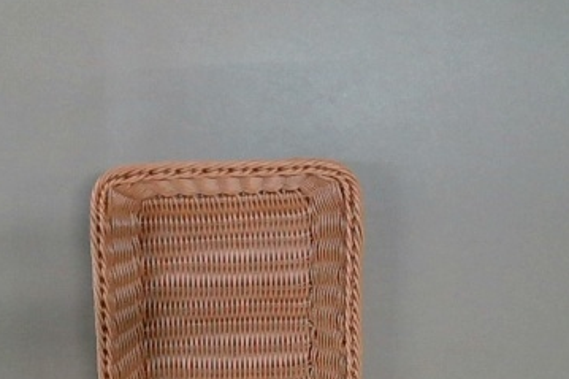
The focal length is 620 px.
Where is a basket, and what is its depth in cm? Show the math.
Location: (227, 260)
Opposite edges: (98, 344), (359, 335)
Apparent size = √((359 − 98)² + (344 − 335)²) = 261 px
Real size ≈ 24.3 cm
Depth = focal length × real size / apparent size = 620 × 24.3 / 261 = 57.7 cm
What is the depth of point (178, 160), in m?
0.610
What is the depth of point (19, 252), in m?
0.616
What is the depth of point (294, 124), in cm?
60.9
